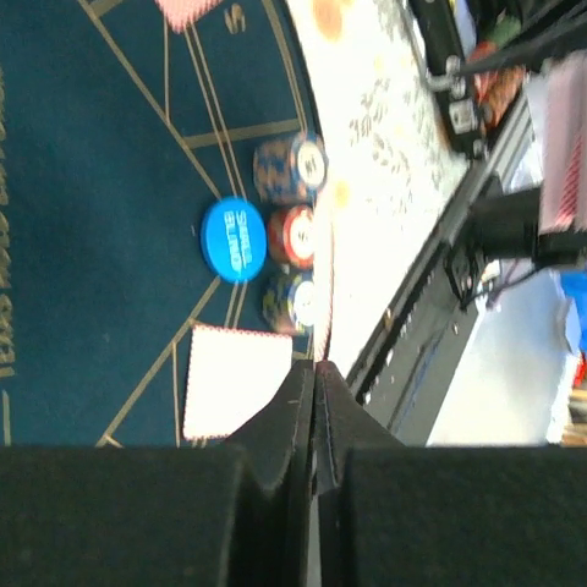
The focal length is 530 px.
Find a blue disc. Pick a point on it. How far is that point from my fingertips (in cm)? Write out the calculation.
Where the fingertips would meet: pixel (317, 365), depth ≈ 14.9 cm
Blue disc: pixel (234, 245), depth ≈ 31.8 cm
Ahead = object depth - fingertip depth = 31.8 - 14.9 = 16.9 cm
Right of the fingertips ≈ -5.3 cm
Down from the fingertips ≈ -5.1 cm
Total distance = √(ahead² + right² + down²) = √(16.9² + (-5.3)² + (-5.1)²) = 18.4 cm
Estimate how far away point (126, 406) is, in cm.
26.7
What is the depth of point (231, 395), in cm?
32.4
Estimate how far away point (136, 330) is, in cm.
27.2
